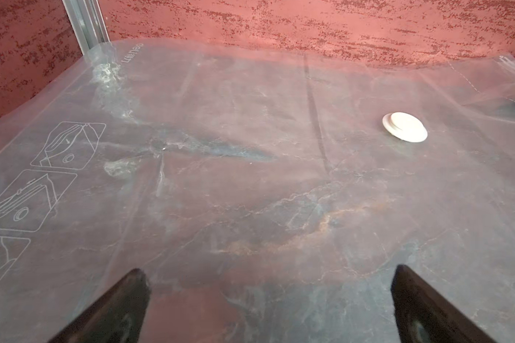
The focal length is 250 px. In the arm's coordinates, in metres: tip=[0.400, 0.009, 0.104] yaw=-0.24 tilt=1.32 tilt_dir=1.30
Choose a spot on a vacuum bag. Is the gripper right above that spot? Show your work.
Vacuum bag: pixel (262, 169)
Going straight down, the gripper lands at: (251, 339)
Gap right in the picture ~ 0.004 m
Gap up in the picture ~ 0.135 m
Picture right, in the arm's axes = (cos(yaw), sin(yaw)) = (cos(-0.24), sin(-0.24)) = (0.971, -0.238)
Picture up, in the arm's axes = (-sin(yaw), cos(yaw)) = (0.238, 0.971)
Move = gap right * picture right + gap up * picture up = 0.004 * (0.971, -0.238) + 0.135 * (0.238, 0.971) = (0.036, 0.130) m
New position = tip + move = (0.400, 0.009) + (0.036, 0.130) = (0.436, 0.139) m
Distance to move = sqrt(0.036**2 + 0.130**2) = 0.135 m
Lined up (within 0.02 m)? 0.135 >= 0.02, so no
